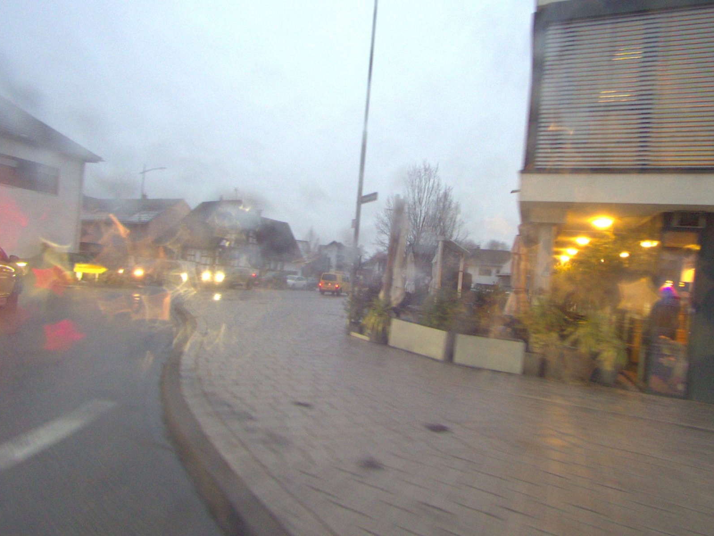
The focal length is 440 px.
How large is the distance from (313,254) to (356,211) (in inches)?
1684

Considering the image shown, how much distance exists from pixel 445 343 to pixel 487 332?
0.83 metres

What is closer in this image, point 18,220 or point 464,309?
point 464,309

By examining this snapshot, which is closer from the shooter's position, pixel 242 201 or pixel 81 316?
pixel 81 316

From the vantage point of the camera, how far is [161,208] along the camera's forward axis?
179 ft

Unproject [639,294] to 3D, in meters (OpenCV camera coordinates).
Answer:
(5.10, 0.46, 7.91)

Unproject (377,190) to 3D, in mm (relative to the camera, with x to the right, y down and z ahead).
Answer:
(449, -1642, 9835)

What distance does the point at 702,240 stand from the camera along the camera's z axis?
699 cm

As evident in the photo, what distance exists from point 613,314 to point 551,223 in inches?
78.1

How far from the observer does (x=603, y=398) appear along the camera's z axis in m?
6.59

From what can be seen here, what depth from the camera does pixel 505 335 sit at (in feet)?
27.0

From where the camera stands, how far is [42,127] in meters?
28.9

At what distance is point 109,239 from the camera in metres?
55.5

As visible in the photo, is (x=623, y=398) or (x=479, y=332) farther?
(x=479, y=332)

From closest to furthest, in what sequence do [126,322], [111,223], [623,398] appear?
[623,398] → [126,322] → [111,223]

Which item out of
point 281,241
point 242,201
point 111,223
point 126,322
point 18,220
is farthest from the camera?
point 281,241

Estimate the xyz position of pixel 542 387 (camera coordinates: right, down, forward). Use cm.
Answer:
(296, 184, 696)

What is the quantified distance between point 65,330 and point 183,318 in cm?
329

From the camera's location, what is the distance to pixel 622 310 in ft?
28.4

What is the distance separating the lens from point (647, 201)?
6.77 m

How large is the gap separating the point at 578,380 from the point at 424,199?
2051cm

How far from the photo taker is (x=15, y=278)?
31.7ft

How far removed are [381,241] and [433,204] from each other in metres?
3.90
